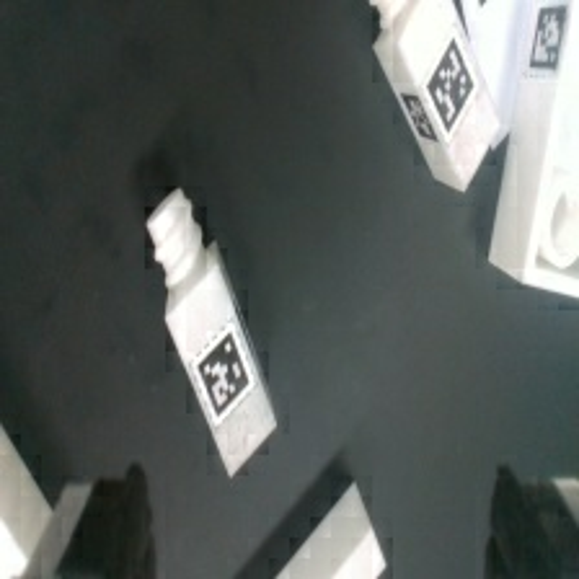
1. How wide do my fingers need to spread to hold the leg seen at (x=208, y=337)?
1.3 inches
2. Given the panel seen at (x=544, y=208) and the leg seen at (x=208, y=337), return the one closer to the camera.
the leg
